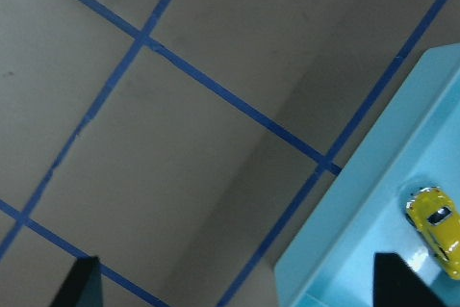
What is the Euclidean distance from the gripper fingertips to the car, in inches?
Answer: 14.9 in.
